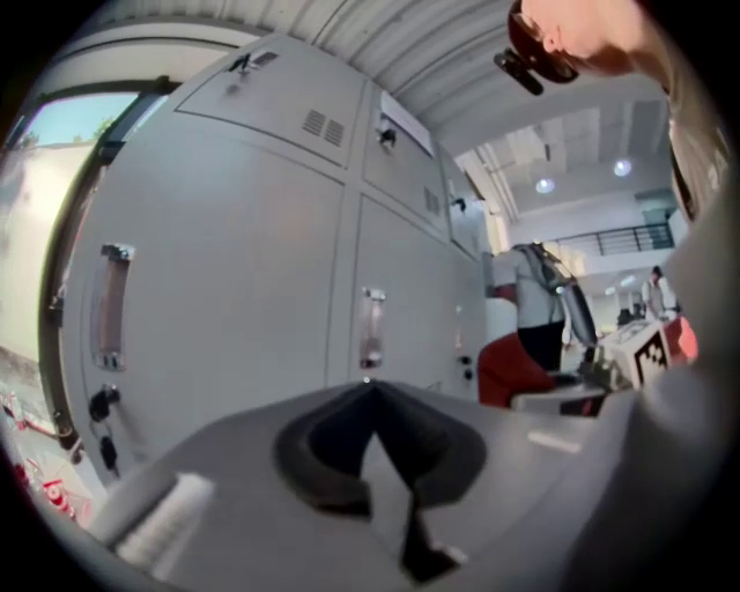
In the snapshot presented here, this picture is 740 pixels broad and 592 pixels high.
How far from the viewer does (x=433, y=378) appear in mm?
330

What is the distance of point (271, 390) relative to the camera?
14.8cm

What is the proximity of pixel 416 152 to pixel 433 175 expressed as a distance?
3.08 inches

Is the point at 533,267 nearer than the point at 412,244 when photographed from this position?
No

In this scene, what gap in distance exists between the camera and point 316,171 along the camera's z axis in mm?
197

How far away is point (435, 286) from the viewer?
0.355 meters

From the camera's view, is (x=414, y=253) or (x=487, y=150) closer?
(x=414, y=253)

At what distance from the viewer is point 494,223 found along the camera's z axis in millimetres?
5169

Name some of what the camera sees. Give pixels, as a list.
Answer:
- point (367, 379)

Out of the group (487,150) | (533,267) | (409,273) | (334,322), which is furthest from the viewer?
(487,150)

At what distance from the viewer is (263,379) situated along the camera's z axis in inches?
5.70

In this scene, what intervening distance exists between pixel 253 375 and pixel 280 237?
0.465 feet

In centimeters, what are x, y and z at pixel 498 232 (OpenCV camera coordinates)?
(444.3, -223.8, 512.2)

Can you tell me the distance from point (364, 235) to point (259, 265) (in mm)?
145

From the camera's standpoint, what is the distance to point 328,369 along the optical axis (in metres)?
0.191

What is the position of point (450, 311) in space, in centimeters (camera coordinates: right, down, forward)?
(18.7, 3.6, 39.4)

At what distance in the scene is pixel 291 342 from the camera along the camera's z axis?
6.61 inches

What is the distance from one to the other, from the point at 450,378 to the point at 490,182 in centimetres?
602.6
